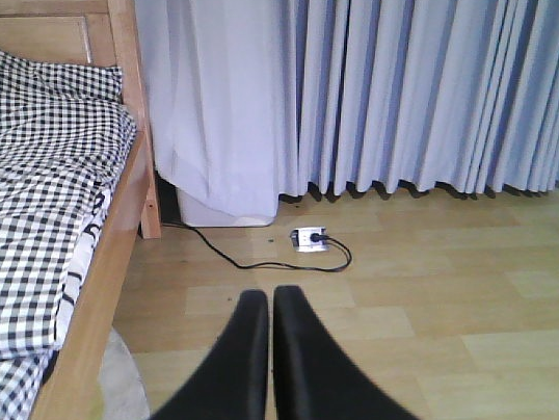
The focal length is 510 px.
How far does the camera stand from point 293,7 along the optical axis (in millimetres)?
1577

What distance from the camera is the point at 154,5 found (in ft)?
4.89

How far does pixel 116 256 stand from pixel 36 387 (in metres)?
0.44

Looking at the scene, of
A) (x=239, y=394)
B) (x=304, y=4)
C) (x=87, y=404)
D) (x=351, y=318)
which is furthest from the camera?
(x=304, y=4)

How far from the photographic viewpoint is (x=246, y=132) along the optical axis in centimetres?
163.9

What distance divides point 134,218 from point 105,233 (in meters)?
0.29

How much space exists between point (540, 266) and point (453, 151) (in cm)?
52.0

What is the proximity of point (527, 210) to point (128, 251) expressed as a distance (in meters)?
1.47

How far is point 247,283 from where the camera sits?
1.56 metres

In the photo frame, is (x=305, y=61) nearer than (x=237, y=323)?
No

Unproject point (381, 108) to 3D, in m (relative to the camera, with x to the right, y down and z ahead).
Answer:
(0.359, -0.355, 1.807)

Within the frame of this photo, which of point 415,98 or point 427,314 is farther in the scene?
point 415,98

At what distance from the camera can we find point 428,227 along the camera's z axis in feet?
6.05

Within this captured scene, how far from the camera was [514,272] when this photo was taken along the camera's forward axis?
1637 millimetres

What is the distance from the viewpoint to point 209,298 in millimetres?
1503

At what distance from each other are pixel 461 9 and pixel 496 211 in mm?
743

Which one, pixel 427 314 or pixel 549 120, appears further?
pixel 549 120

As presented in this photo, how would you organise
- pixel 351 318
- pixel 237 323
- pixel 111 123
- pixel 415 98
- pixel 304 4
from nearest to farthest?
pixel 237 323, pixel 111 123, pixel 351 318, pixel 304 4, pixel 415 98

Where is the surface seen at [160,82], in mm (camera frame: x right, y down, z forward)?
(-364, -390, 1562)

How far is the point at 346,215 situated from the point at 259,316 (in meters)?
1.81

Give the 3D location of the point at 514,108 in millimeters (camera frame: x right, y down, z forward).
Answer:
(822, -355, 1823)

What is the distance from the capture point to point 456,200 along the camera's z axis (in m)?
2.01

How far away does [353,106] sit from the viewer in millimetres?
1775
